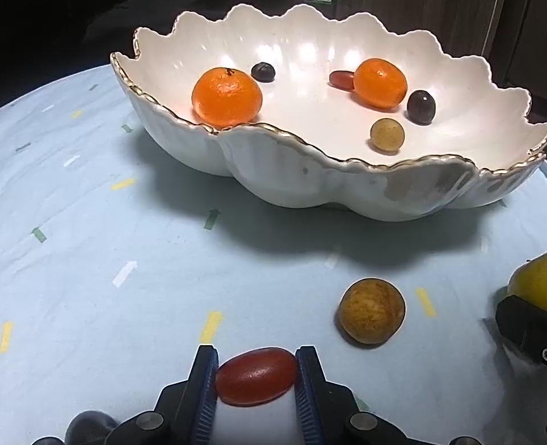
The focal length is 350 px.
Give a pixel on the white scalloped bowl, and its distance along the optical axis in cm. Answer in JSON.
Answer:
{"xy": [299, 177], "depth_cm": 12.5}

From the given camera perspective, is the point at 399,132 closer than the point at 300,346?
No

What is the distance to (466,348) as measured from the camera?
129 millimetres

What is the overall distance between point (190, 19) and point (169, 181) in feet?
0.53

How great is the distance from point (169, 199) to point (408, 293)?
5.14 inches

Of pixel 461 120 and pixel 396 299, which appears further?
pixel 461 120

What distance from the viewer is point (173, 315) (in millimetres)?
134

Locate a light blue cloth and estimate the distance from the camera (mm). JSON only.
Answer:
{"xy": [33, 291], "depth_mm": 134}

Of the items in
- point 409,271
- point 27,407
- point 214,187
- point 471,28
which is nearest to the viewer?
point 27,407

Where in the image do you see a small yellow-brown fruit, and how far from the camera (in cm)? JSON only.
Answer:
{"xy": [387, 134], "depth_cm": 21.0}

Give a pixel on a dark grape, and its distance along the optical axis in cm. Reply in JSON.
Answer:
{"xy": [88, 424], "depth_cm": 7.9}

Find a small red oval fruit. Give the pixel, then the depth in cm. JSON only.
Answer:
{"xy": [255, 375], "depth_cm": 10.4}

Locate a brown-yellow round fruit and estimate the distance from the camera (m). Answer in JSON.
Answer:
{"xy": [371, 311], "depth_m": 0.121}

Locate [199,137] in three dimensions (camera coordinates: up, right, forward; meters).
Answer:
(0.033, -0.028, 0.132)

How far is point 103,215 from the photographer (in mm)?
173

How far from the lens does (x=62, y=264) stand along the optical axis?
0.483 ft

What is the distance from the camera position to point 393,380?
0.12 m

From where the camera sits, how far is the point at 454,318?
14.1 centimetres

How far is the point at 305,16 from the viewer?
0.31 metres

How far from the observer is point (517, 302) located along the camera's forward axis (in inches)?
4.75

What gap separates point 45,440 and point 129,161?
182mm

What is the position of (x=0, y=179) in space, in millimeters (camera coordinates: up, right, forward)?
(38, -192, 194)

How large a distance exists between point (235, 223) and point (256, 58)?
194 millimetres
